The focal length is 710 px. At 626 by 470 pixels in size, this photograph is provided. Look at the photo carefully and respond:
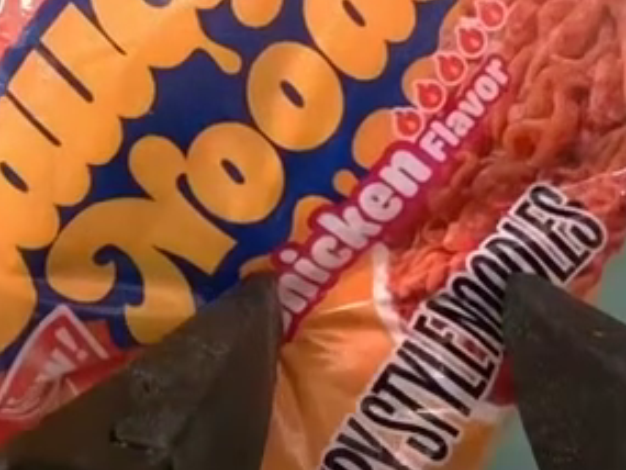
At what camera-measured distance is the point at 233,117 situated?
0.10 m

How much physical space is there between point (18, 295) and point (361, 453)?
0.168ft

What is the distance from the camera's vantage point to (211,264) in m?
0.10

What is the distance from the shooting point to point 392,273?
0.10 meters

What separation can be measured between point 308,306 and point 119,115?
0.125 feet

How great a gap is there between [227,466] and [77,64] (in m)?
0.06

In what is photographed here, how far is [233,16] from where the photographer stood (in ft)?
0.33

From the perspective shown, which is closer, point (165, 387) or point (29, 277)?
point (165, 387)

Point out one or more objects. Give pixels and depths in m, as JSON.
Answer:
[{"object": "packet", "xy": [211, 130], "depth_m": 0.101}]

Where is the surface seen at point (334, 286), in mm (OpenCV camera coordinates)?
(3, 7, 104)

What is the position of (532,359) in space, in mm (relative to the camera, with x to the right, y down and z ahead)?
(29, 16, 95)

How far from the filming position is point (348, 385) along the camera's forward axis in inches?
3.97

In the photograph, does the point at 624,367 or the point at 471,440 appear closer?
the point at 624,367

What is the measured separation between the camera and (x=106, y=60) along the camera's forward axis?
3.83 inches

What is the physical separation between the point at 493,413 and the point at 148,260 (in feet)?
0.17

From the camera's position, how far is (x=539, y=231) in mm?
104

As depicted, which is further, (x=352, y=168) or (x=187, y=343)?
(x=352, y=168)

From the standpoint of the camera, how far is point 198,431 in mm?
68
